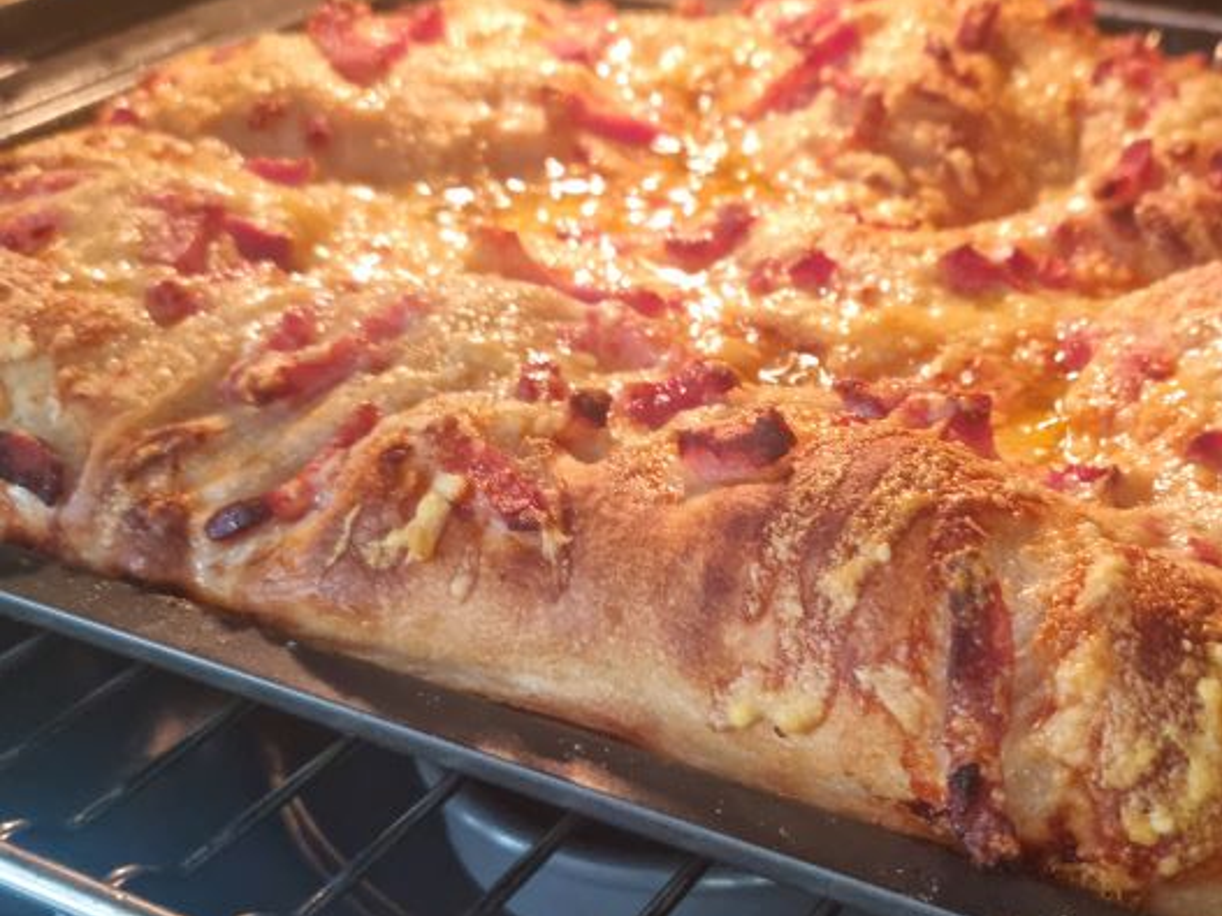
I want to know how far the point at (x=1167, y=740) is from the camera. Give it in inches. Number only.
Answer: 16.4
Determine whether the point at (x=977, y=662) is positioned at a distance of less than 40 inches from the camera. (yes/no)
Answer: yes
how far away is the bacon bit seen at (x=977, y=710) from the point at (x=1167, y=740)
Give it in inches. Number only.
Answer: 1.2
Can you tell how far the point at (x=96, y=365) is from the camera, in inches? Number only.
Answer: 20.4
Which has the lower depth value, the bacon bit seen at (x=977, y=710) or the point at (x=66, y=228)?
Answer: bacon bit seen at (x=977, y=710)
